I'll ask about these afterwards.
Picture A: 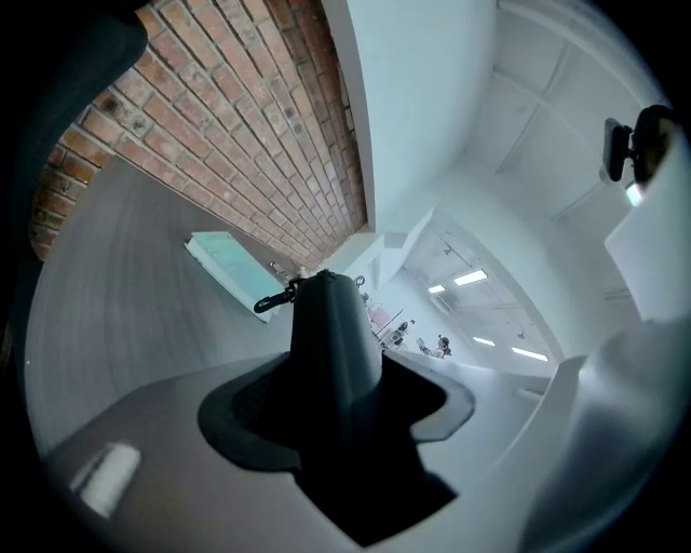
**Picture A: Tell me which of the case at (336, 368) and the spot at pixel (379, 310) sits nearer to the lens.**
The case at (336, 368).

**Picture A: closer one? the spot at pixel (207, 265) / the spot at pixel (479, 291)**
The spot at pixel (207, 265).

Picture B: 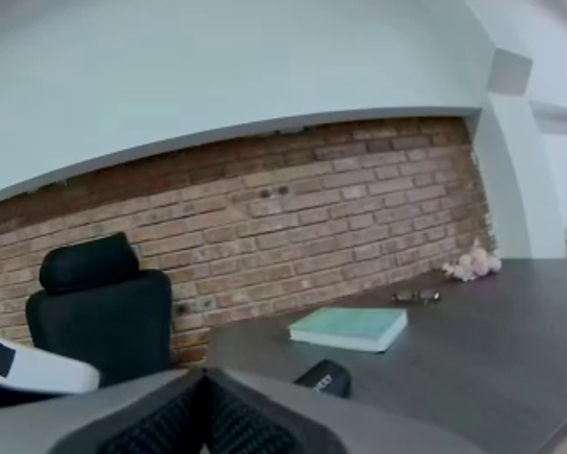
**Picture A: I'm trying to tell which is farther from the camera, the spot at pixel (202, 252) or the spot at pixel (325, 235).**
The spot at pixel (325, 235).

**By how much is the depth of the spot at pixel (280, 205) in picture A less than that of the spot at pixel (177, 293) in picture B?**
5.8 in.

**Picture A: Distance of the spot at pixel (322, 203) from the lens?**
35.1 in.

